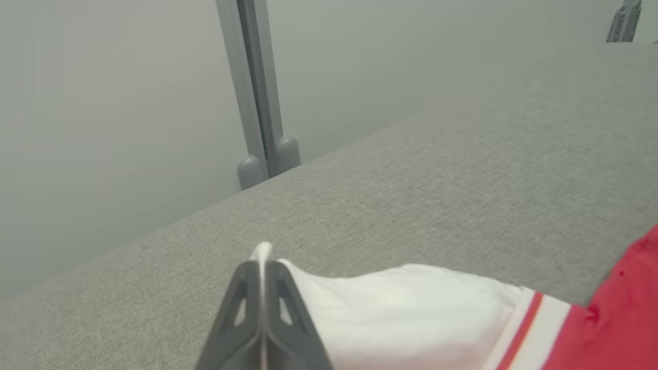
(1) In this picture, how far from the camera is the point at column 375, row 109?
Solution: 75.1 centimetres
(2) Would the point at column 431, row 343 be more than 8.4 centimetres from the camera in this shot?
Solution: yes
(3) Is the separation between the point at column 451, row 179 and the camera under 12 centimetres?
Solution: no
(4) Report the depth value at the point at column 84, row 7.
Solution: 41.3 centimetres
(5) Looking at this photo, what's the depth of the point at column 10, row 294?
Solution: 44.8 centimetres
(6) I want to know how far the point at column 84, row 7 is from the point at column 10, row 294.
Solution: 36.5 centimetres
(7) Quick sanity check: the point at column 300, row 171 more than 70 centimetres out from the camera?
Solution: no
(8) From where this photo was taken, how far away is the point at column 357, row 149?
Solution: 35.2 centimetres
